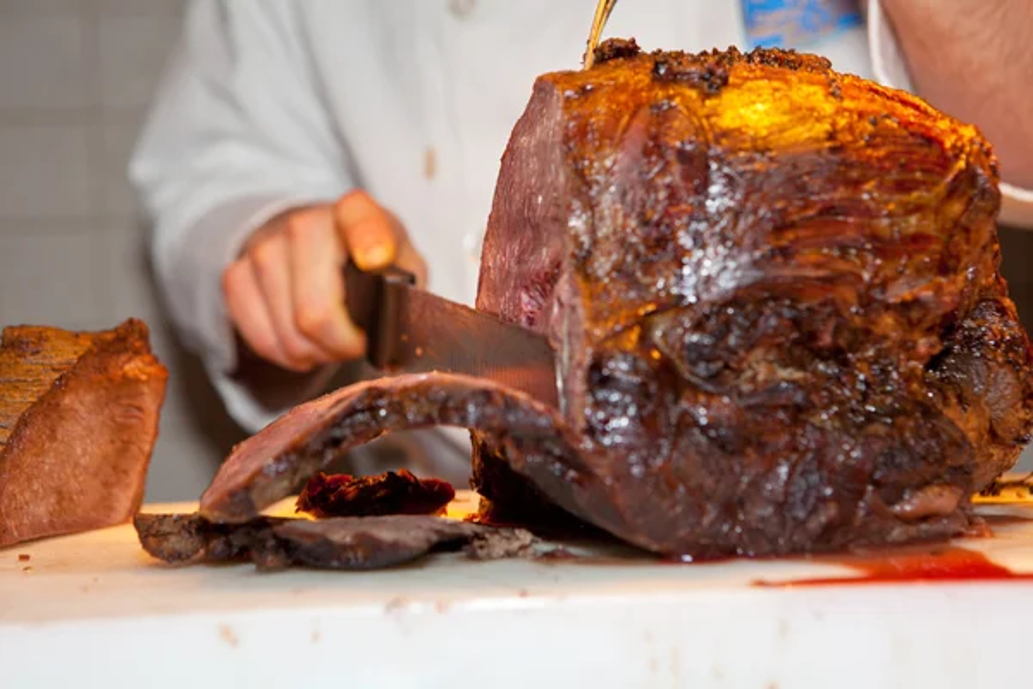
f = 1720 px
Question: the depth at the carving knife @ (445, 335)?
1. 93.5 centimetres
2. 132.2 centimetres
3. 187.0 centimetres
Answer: 1. 93.5 centimetres

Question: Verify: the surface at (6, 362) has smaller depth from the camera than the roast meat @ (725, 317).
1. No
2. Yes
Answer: 1. No

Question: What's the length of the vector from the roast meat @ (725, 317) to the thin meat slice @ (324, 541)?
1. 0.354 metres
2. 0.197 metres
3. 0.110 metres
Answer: 2. 0.197 metres

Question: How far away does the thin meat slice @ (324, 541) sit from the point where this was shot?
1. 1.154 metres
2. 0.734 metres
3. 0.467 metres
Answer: 2. 0.734 metres

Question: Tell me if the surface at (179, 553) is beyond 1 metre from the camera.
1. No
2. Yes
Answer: 1. No

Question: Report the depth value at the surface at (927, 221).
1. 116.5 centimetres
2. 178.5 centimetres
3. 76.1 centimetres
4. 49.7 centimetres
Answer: 3. 76.1 centimetres

